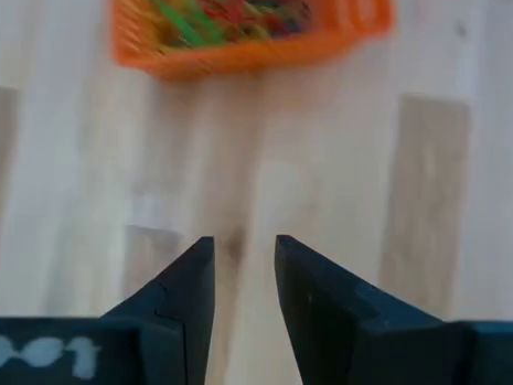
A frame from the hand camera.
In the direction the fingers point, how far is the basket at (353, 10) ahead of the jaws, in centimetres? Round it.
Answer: Approx. 15 cm.
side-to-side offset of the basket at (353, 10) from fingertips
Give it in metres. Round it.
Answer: Right by 0.08 m.
